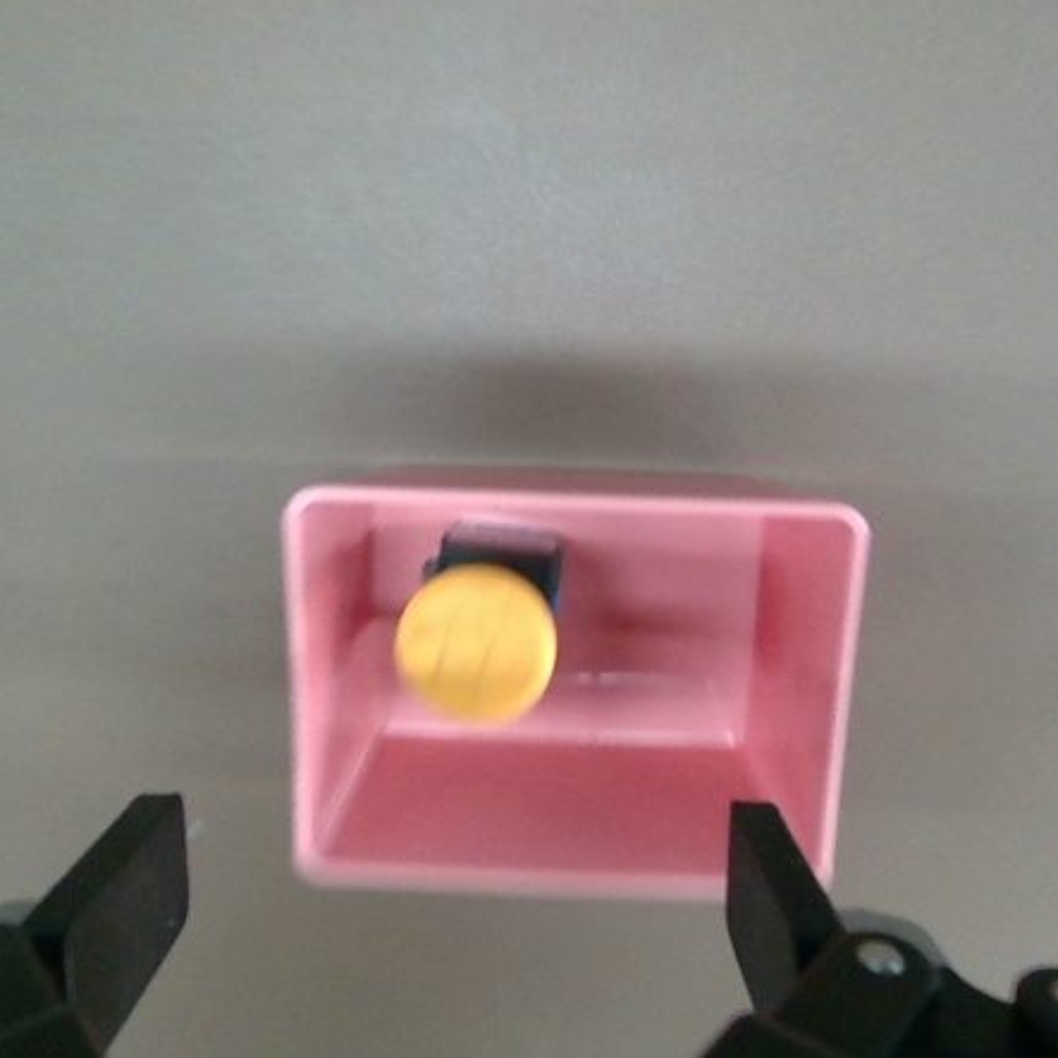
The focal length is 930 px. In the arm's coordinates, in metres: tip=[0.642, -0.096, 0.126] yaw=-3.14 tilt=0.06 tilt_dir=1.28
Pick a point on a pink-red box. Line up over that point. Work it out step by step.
Pink-red box: pixel (810, 677)
Going straight down, the gripper lands at: (484, 691)
Gap right in the image ≈ 0.088 m
Gap up in the image ≈ -0.009 m
Image right, in the arm's axes = (cos(yaw), sin(yaw)) = (cos(-3.14), sin(-3.14)) = (-1.000, -0.002)
Image up, in the arm's axes = (-sin(yaw), cos(yaw)) = (0.002, -1.000)
Move = gap right × image right + gap up × image up = 0.088 × (-1.000, -0.002) + (-0.009) × (0.002, -1.000) = (-0.088, 0.009) m
New position = tip + move = (0.642, -0.096) + (-0.088, 0.009) = (0.554, -0.087) m
Distance to move = √((-0.088)² + 0.009²) = 0.088 m
Lined up already (within 0.02 m)? 0.088 ≥ 0.02, so no
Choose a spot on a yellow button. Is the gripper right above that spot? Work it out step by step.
Yellow button: pixel (474, 643)
Going straight down, the gripper lands at: (484, 691)
Gap right in the image ≈ -0.003 m
Gap up in the image ≈ 0.012 m
Image right, in the arm's axes = (cos(yaw), sin(yaw)) = (cos(-3.14), sin(-3.14)) = (-1.000, -0.002)
Image up, in the arm's axes = (-sin(yaw), cos(yaw)) = (0.002, -1.000)
Move = gap right × image right + gap up × image up = -0.003 × (-1.000, -0.002) + 0.012 × (0.002, -1.000) = (0.003, -0.012) m
New position = tip + move = (0.642, -0.096) + (0.003, -0.012) = (0.645, -0.108) m
Distance to move = √(0.003² + (-0.012)²) = 0.012 m
Lined up (within 0.02 m)? 0.012 < 0.02, so yes
